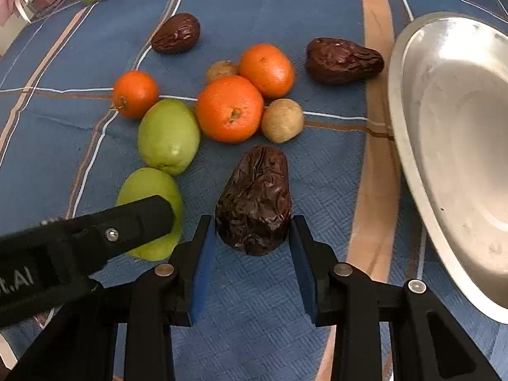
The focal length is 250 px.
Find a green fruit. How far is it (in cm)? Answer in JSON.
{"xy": [169, 133], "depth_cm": 13.4}
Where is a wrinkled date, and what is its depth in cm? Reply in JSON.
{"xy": [334, 60], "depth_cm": 14.0}
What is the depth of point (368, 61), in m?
0.144
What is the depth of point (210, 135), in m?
0.143
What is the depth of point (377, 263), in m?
0.114
